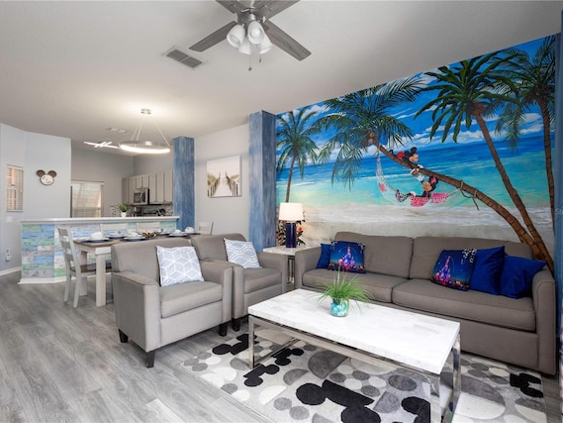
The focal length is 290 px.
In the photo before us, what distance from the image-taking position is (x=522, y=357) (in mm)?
2155

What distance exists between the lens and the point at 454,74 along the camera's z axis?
10.6ft

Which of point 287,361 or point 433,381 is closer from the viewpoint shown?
point 433,381

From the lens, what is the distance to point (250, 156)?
15.5ft

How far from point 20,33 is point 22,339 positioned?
2744 mm

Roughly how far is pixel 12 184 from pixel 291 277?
5.57m

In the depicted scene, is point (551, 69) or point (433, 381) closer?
point (433, 381)

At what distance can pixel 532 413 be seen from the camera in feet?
5.81

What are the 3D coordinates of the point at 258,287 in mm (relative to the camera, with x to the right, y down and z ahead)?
(-240, 792, 3053)

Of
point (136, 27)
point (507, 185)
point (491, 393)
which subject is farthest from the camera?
point (507, 185)

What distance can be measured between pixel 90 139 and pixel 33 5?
473cm

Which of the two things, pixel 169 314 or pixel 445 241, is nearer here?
pixel 169 314

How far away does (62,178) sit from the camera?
6264mm

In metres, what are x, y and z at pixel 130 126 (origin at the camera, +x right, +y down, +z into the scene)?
(-2.79, -1.56, 5.34)

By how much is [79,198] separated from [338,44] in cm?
774

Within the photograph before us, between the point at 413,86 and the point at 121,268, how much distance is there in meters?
3.70

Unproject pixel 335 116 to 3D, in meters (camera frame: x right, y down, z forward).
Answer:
(0.76, -1.34, 4.18)

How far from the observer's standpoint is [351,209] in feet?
13.1

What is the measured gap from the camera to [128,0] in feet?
7.10

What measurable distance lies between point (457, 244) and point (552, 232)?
761 mm

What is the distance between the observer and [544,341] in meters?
2.08

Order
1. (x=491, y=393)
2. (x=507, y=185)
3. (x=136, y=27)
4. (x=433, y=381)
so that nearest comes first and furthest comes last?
1. (x=433, y=381)
2. (x=491, y=393)
3. (x=136, y=27)
4. (x=507, y=185)

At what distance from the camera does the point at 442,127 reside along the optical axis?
3.31 metres
